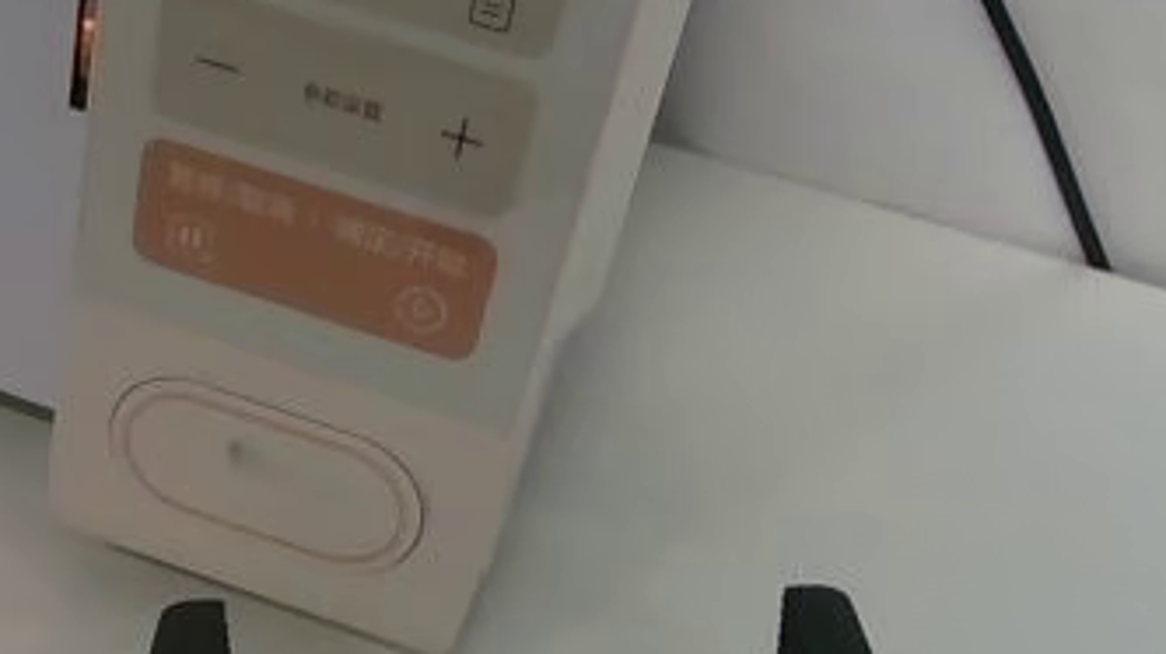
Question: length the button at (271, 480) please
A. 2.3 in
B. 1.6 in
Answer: A

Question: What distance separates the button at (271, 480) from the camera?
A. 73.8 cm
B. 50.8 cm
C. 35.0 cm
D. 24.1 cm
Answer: D

